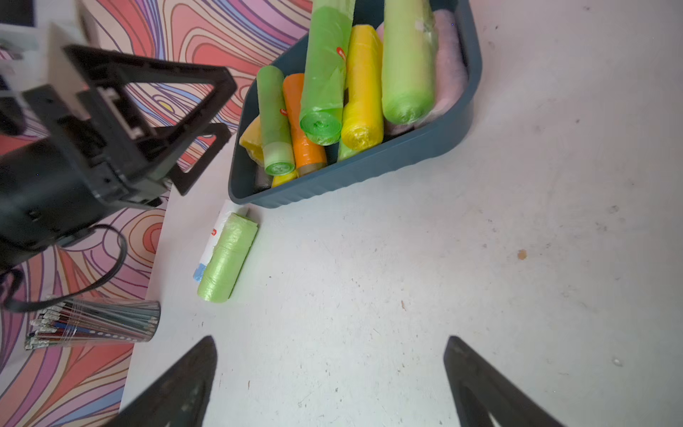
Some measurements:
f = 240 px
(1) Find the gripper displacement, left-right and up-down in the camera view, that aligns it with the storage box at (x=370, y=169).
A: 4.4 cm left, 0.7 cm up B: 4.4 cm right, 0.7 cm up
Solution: B: 4.4 cm right, 0.7 cm up
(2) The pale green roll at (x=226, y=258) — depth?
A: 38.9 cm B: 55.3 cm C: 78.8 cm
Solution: A: 38.9 cm
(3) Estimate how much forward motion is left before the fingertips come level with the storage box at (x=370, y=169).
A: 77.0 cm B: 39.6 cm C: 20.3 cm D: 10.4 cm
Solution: C: 20.3 cm
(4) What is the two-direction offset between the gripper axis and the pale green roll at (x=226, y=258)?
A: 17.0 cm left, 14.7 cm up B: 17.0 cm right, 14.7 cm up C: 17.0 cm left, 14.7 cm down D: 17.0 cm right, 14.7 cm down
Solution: C: 17.0 cm left, 14.7 cm down
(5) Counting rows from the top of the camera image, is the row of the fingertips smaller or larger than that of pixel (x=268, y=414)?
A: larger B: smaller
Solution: B: smaller
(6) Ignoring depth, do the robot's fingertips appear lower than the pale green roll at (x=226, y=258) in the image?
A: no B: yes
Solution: B: yes
